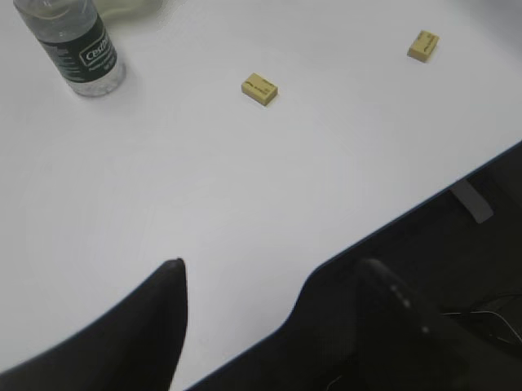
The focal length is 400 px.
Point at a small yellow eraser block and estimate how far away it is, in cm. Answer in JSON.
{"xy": [256, 87], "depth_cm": 40.2}
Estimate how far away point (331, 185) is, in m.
0.36
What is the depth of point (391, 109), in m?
0.40
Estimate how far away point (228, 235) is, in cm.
34.1
